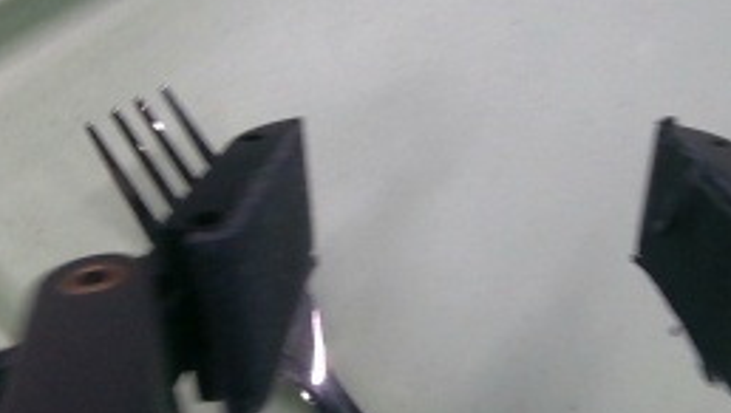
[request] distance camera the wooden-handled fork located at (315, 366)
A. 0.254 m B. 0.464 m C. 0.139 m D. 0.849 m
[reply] C
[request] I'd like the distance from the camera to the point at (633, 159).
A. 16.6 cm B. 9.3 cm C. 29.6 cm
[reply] A
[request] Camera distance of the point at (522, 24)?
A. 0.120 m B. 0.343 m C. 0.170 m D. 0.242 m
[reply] C
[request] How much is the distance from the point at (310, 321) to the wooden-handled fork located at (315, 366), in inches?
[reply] 0.4 in
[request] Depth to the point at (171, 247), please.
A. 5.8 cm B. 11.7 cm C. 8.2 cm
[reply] C
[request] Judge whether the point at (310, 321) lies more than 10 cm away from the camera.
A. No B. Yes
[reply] B
